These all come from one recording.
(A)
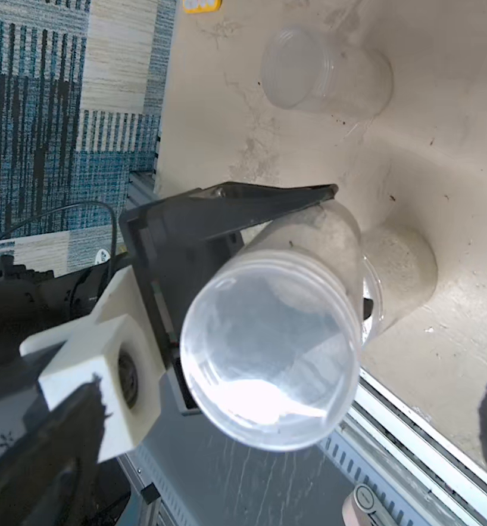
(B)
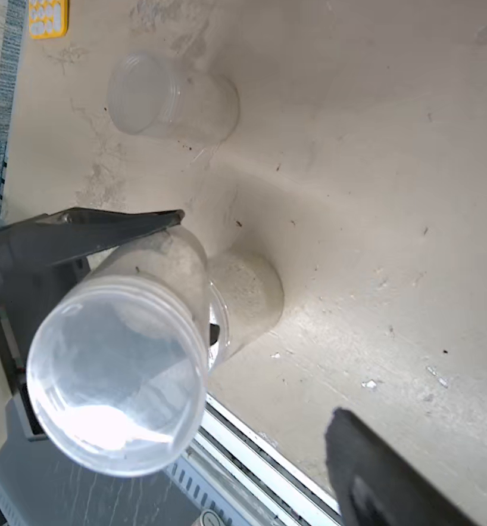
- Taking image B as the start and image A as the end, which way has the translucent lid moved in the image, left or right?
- Right.
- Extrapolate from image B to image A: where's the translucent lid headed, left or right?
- Right.
